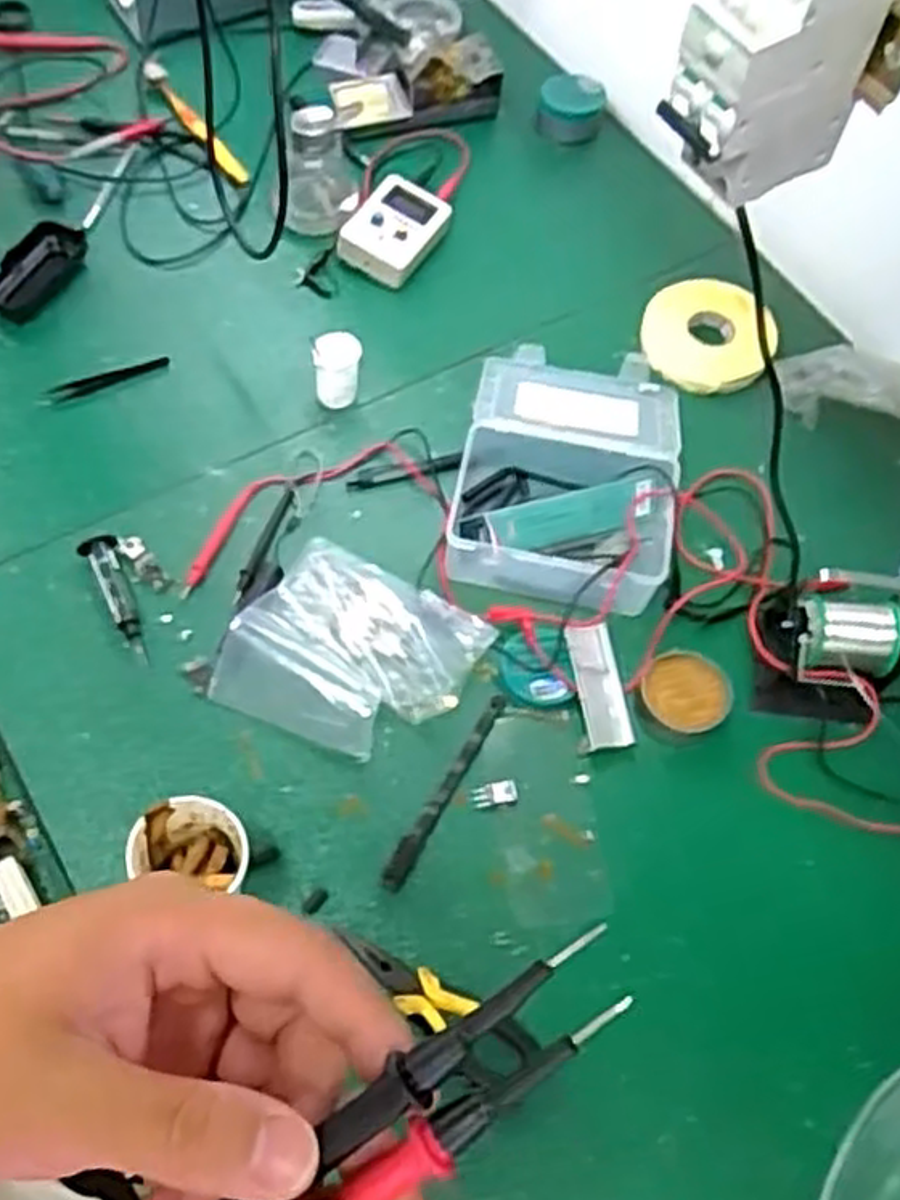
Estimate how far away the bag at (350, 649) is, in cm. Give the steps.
Opposite edges: (243, 607), (452, 711)
Physical size across the view ≈ 17.5 cm
Size in the image = √((452 − 243)² + (711 − 607)²) = 233 px
Focal length ≈ 1060 px
Distance = focal length × physical size ÷ size in the image = 1060 × 17.5 ÷ 233 = 79.6 cm
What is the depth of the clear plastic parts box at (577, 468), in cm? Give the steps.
Opposite edges: (537, 350), (537, 613)
Physical size across the view ≈ 21.0 cm
Size in the image = 613 − 350 = 263 px
Distance = focal length × physical size ÷ size in the image = 1060 × 21.0 ÷ 263 = 84.6 cm
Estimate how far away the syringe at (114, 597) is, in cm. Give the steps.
Opposite edges: (92, 537), (144, 650)
Physical size across the view ≈ 9.6 cm
Size in the image = √((144 − 92)² + (650 − 537)²) = 124 px
Distance = focal length × physical size ÷ size in the image = 1060 × 9.6 ÷ 124 = 82.1 cm
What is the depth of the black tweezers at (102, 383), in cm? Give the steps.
Opposite edges: (49, 398), (170, 363)
Physical size across the view ≈ 11.0 cm
Size in the image = √((170 − 49)² + (398 − 363)²) = 126 px
Distance = focal length × physical size ÷ size in the image = 1060 × 11.0 ÷ 126 = 92.5 cm
